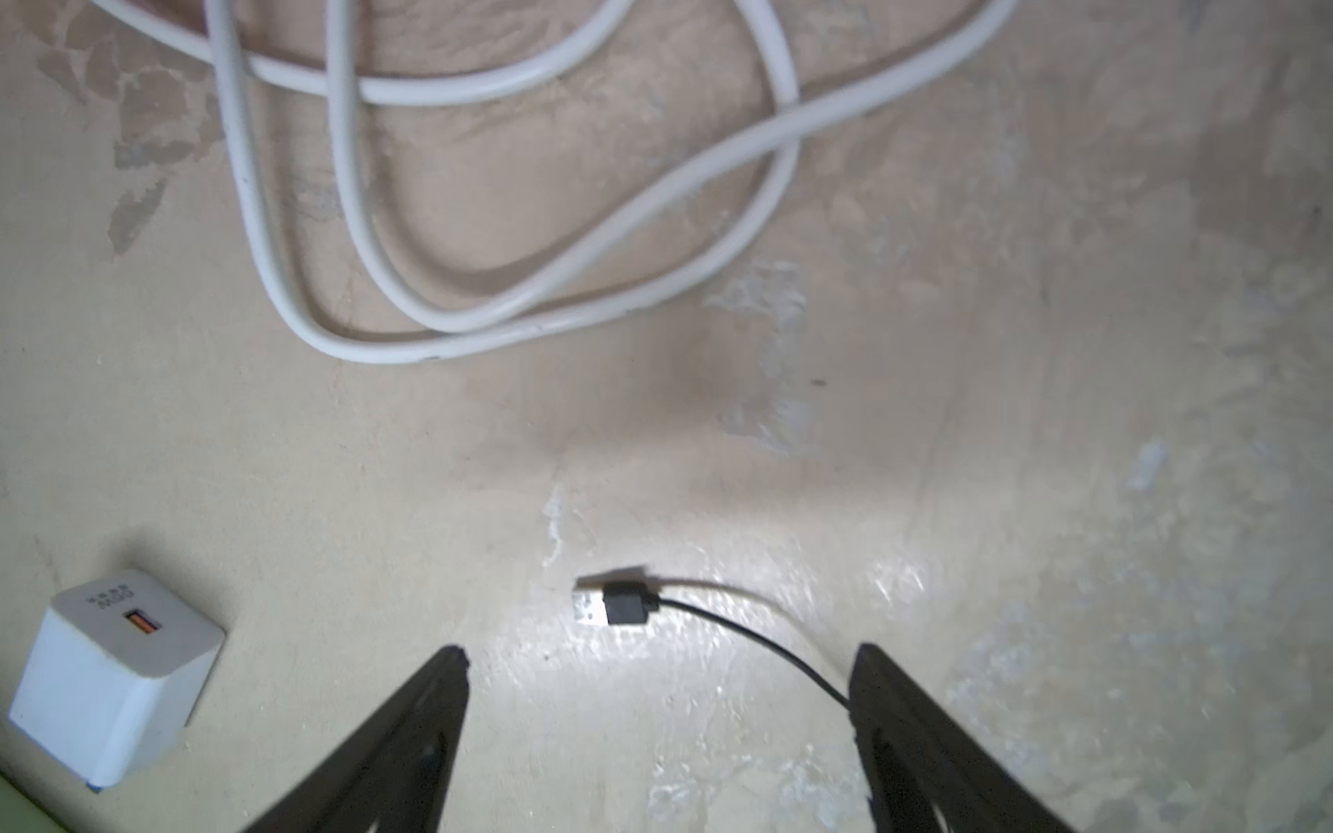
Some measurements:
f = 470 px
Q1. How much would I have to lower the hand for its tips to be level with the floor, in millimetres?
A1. 69 mm.

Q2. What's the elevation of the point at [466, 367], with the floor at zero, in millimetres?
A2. 0 mm.

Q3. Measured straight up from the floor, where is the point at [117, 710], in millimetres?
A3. 29 mm.

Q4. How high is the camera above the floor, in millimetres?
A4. 158 mm.

